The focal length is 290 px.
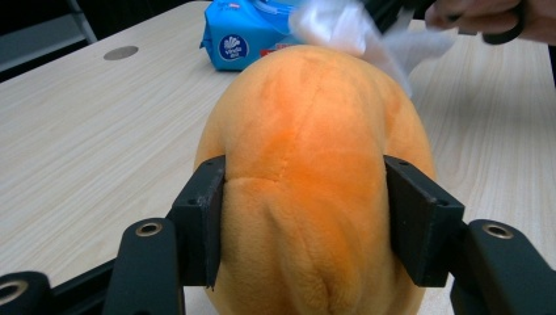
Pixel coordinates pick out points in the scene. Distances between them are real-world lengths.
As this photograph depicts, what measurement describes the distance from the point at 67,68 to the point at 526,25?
503 millimetres

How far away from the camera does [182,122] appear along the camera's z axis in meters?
0.276

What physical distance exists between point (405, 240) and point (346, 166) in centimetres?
2.7

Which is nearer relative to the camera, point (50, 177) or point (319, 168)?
point (319, 168)

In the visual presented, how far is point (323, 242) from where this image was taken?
0.233 ft

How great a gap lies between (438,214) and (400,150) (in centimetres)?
3.6

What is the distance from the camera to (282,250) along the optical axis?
0.239ft

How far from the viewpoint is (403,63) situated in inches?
6.49

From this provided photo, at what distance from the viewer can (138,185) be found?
0.721 ft

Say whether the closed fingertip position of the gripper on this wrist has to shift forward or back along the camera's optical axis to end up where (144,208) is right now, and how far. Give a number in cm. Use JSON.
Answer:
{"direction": "forward", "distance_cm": 9.0}

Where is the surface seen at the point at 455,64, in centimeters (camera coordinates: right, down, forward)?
(19.7, -10.3, 31.3)

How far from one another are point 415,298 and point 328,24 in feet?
0.422

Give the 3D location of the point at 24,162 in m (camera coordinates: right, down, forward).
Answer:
(-0.227, 0.004, 0.253)

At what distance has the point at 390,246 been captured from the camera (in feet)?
0.278

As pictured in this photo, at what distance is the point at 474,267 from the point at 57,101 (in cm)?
41.0

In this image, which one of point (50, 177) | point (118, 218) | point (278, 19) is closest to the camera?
point (118, 218)

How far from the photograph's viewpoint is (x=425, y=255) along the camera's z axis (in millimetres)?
72

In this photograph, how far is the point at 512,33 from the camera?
19.3 centimetres

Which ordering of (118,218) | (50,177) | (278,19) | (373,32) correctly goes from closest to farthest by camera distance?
(373,32) < (118,218) < (50,177) < (278,19)

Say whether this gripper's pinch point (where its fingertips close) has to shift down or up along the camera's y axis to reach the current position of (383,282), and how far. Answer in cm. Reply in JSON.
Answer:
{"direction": "down", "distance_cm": 2.8}

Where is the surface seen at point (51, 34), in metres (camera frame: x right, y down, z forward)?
(-1.290, -0.702, 1.611)

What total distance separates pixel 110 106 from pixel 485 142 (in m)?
0.360

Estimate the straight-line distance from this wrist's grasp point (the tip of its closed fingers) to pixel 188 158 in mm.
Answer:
151

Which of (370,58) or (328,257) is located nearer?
(328,257)

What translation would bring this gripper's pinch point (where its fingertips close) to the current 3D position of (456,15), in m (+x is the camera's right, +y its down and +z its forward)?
(0.097, -0.093, 0.055)

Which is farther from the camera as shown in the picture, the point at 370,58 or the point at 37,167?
the point at 37,167

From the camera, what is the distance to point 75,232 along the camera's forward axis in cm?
19.3
